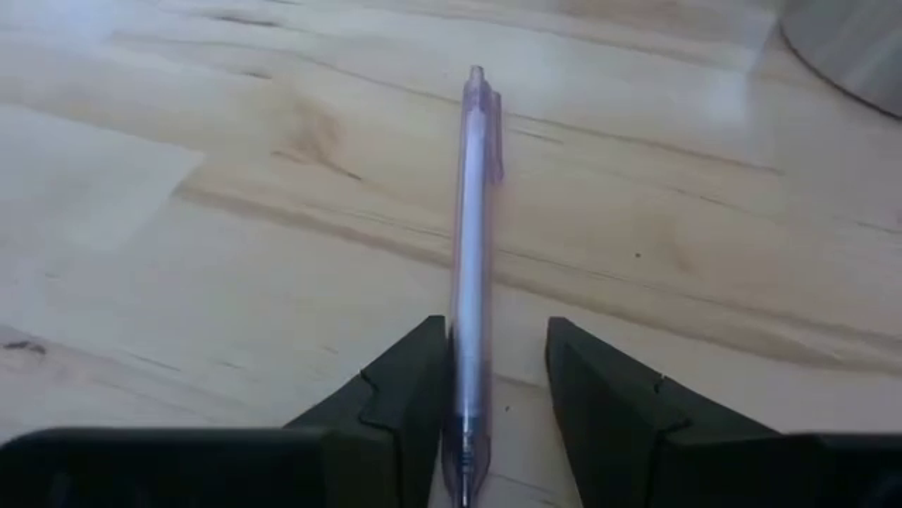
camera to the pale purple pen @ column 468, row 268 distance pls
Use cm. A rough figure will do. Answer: Close to 11 centimeters.
